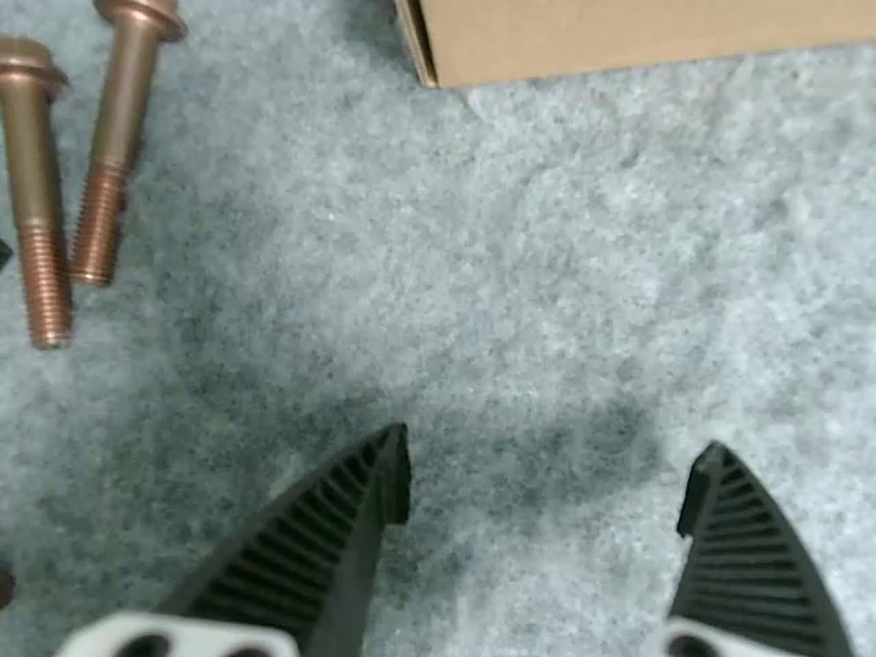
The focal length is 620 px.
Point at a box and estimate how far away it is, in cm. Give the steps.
Location: (643, 36)
Edges: (405, 43), (830, 43)
Span in the image = 830 - 405 = 425 px
Real span ≈ 9.6 cm
Distance = focal length · real span / span in the image = 620 · 9.6 / 425 = 14.0 cm
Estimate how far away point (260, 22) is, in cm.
15.5
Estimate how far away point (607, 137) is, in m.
0.143
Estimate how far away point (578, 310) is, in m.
0.138
